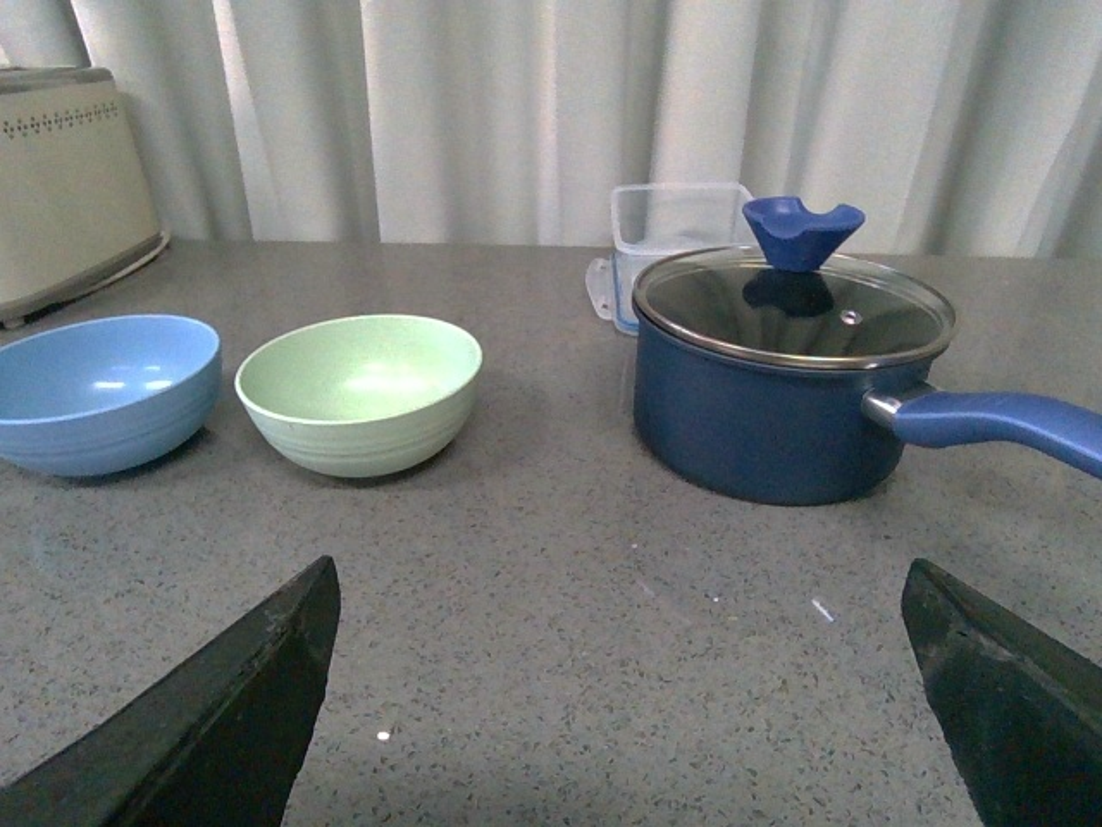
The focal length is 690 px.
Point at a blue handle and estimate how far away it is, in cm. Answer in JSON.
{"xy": [935, 421], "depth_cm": 29.2}
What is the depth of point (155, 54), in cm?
69.6
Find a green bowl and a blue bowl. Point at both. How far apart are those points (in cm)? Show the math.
Green bowl: at (357, 395), depth ≈ 43.8 cm
Blue bowl: at (105, 422), depth ≈ 34.3 cm
Gap in the image plane ≈ 10.2 cm
Depth gap = 43.8 − 34.3 = 9.5 cm
Total distance = √(gap in the image plane² + depth gap²) = √(10.2² + 9.5²) = 13.9 cm
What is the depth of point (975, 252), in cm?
77.1
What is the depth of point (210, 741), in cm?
6.8
